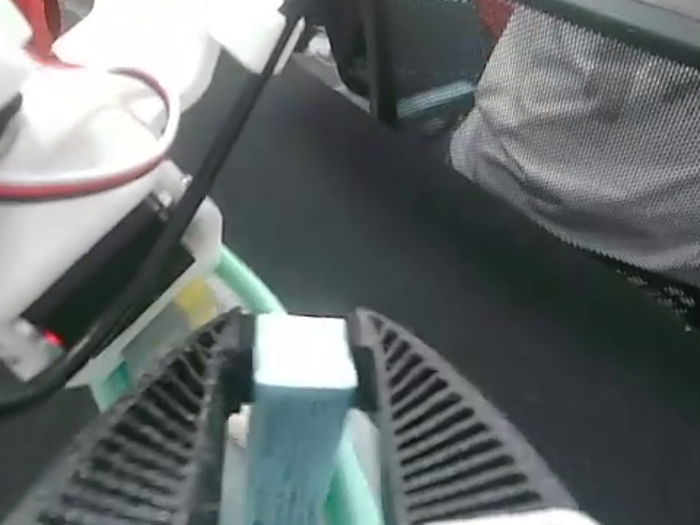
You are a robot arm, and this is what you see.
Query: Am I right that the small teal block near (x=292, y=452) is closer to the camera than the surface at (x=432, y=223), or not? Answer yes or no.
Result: yes
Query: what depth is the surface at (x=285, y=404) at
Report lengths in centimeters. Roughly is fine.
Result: around 13 cm
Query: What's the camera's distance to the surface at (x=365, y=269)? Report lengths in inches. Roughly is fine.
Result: around 16 in
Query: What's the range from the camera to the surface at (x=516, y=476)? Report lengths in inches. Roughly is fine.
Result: around 3 in
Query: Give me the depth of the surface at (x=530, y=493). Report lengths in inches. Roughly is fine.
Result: around 3 in
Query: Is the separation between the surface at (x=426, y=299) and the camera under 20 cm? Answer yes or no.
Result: no
